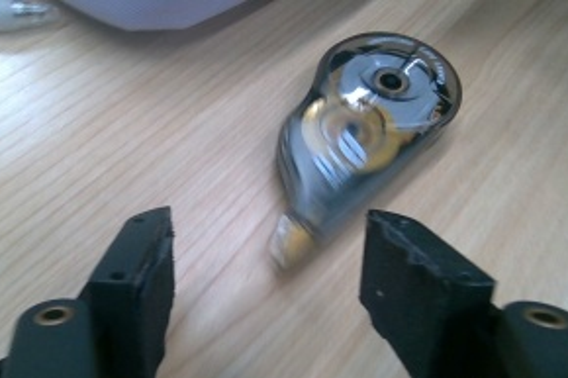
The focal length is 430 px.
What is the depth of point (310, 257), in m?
0.13
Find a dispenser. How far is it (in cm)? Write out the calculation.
Position in the image: (361, 126)
Opposite edges: (304, 100), (383, 184)
Size in the image = sqrt((383 - 304)**2 + (184 - 100)**2) = 115 px
Physical size ~ 3.8 cm
Depth = focal length * physical size / size in the image = 430 * 3.8 / 115 = 14.2 cm
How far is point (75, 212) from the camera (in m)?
0.13
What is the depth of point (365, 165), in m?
0.13
